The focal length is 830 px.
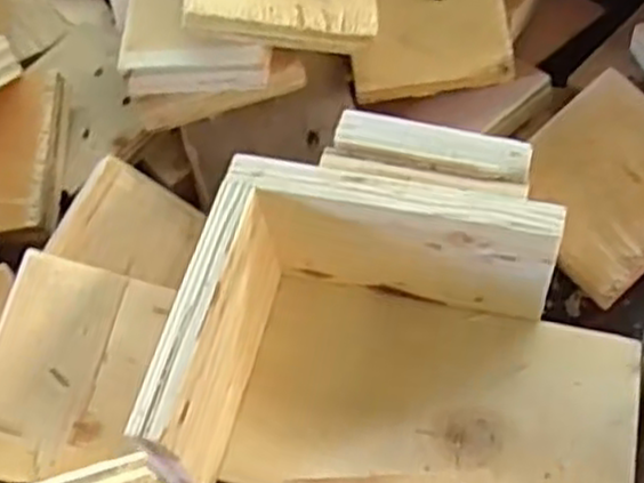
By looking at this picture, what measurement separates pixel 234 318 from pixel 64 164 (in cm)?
14.6

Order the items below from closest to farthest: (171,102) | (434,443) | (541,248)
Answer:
1. (541,248)
2. (434,443)
3. (171,102)

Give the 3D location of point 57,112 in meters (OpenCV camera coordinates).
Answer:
(-0.138, -0.068, 0.442)

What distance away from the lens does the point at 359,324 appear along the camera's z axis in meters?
0.400

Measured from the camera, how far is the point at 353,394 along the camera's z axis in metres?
0.383

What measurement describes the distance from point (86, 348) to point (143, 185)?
8.4 cm

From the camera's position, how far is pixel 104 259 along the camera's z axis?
38.4 centimetres

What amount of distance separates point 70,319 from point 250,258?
7.9 centimetres

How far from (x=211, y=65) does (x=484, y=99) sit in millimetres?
145

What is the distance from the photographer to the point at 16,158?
17.05 inches

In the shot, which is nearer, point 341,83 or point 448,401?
point 448,401

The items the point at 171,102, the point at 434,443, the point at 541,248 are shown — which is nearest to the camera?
the point at 541,248

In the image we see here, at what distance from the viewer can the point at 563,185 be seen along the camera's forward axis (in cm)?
40.0

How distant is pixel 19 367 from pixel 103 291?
0.146 ft

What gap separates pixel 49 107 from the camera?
1.418ft

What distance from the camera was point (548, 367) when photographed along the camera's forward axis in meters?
0.381

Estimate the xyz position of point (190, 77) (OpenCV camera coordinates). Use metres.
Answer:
(-0.063, -0.078, 0.398)

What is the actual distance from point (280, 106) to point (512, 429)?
0.652ft

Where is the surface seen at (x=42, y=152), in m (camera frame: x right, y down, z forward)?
(-0.139, -0.045, 0.424)

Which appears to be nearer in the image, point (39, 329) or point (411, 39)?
point (39, 329)

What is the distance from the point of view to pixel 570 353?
38.3cm

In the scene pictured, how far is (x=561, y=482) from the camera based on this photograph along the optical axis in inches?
13.97
